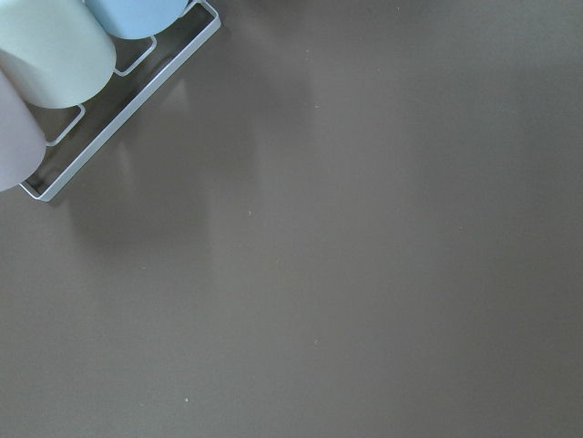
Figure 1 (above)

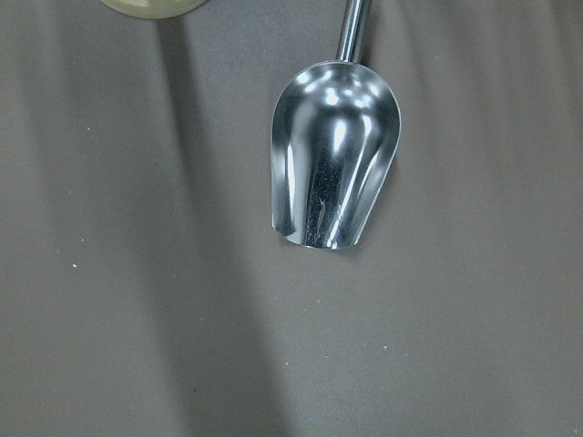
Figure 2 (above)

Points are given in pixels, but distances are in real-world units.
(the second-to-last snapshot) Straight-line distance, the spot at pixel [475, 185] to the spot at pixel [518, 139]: 5.7 centimeters.
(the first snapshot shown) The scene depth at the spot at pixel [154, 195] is 37.7 centimeters.
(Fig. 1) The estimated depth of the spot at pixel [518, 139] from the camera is 37.3 centimeters.
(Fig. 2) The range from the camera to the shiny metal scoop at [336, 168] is 33.0 centimeters.
